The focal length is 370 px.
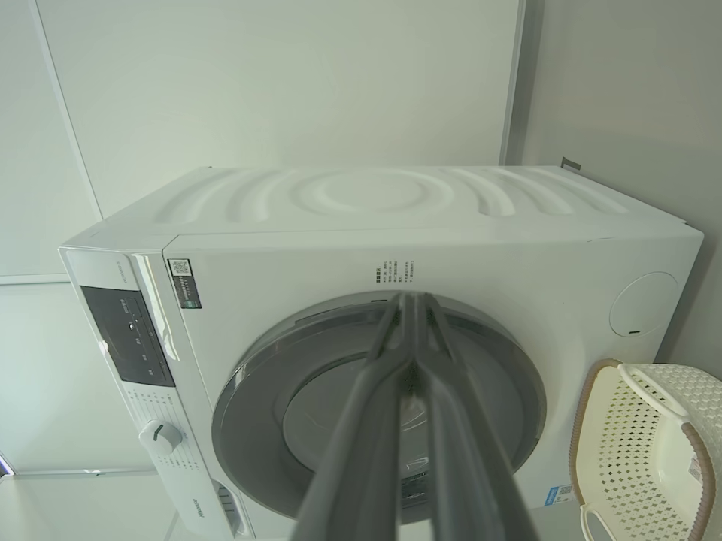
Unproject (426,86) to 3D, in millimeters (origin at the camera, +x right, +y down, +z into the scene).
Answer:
(174, -483, 986)

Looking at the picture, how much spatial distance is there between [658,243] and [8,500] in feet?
7.20

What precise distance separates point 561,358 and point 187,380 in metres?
0.53

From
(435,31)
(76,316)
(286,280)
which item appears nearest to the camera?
(286,280)

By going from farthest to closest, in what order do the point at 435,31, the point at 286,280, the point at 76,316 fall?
the point at 76,316 → the point at 435,31 → the point at 286,280

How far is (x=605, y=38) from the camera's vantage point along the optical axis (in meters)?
0.70

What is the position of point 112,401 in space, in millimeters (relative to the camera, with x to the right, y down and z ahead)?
(-889, 471, 1360)

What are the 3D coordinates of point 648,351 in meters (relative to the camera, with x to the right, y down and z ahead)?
(0.438, 0.122, 0.506)

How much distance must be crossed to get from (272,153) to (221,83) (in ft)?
0.66

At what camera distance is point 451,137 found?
3.397 ft

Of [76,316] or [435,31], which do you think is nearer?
[435,31]

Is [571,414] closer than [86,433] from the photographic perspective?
Yes

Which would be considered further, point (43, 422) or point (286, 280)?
point (43, 422)

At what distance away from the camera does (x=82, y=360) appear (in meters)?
1.33

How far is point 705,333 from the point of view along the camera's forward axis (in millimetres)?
454

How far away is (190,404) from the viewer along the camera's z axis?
54.0 centimetres

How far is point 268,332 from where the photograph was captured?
0.48m

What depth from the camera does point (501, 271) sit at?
45.5 centimetres

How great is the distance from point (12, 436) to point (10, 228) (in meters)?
0.88

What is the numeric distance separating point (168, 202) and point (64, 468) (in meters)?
1.56

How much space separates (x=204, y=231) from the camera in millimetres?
499

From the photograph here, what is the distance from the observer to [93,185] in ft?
3.63

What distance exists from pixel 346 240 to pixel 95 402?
141.4 cm
